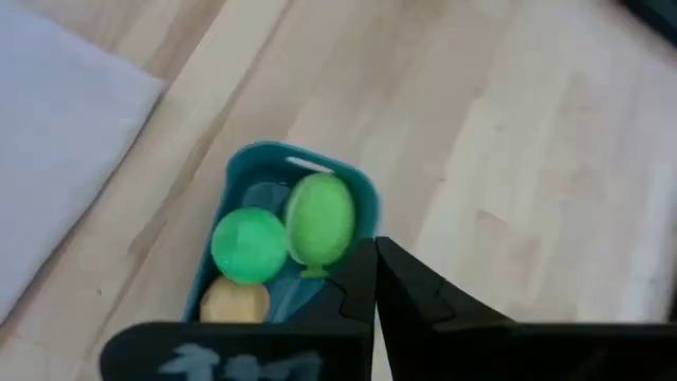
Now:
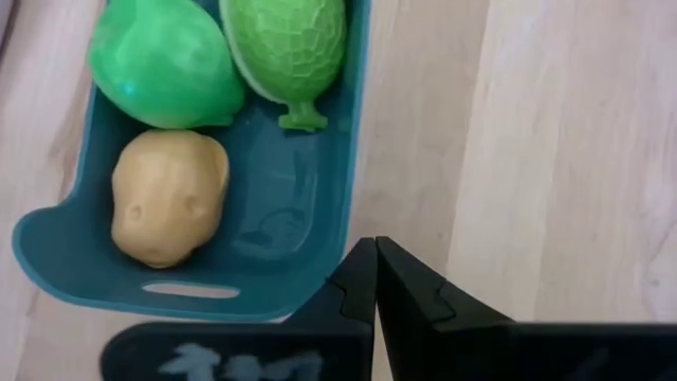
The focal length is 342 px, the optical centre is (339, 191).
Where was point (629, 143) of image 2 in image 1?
hidden
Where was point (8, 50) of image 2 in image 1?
[122, 170]
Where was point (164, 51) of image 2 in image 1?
[250, 239]
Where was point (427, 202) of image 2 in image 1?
hidden
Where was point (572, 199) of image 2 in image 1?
hidden
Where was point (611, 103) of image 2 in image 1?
[474, 288]
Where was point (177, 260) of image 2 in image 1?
hidden
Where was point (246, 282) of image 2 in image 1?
hidden
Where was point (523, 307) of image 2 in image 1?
out of view
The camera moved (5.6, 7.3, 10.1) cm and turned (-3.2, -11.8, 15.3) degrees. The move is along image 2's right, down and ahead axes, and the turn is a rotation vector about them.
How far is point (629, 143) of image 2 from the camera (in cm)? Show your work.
Same point in image 1: hidden, so can't triangulate
Depth by eye ~ 17.1 cm
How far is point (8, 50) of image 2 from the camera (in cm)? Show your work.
Same point in image 1: (122, 170)
Lens distortion: small
Without the rotation = (122, 170) rotated by (3.2, 11.8, -15.3) degrees = (209, 198)
Parallax in x = 209 - 8 = 201 px
Pixels from centre = 209 - 339 = -130 px
Depth = (focal length * move right - pixels from centre * move ahead) / parallax = (342 * 5.6 - (-130) * 10.1) / 201 = (1915.2 - (-1313)) / 201 = 3228.2 / 201 = 16.1 cm
